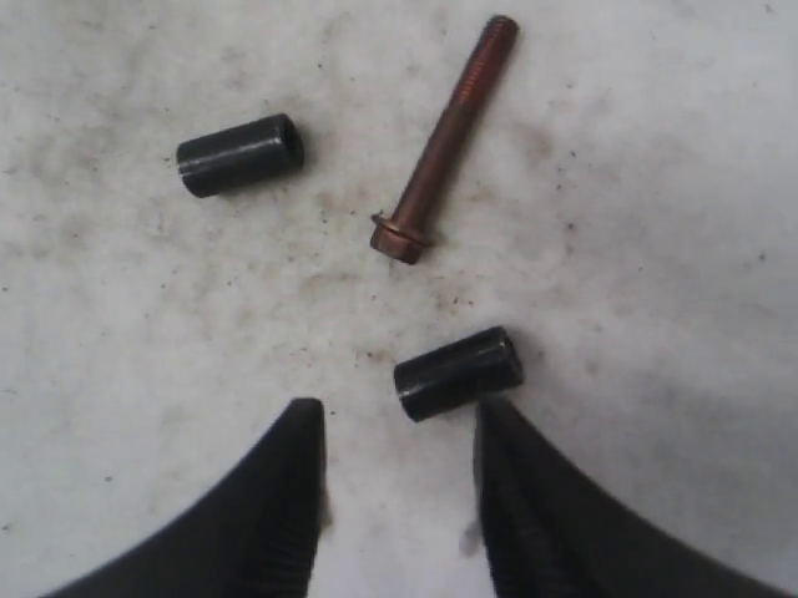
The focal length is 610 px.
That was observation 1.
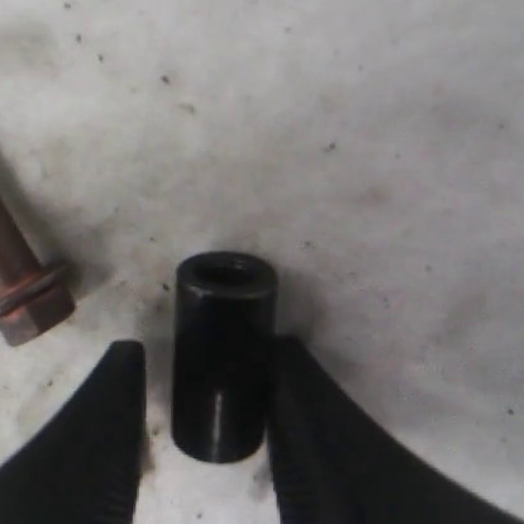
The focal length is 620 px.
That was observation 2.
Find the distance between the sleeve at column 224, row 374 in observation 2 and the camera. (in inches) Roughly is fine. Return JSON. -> {"result_in": 4}
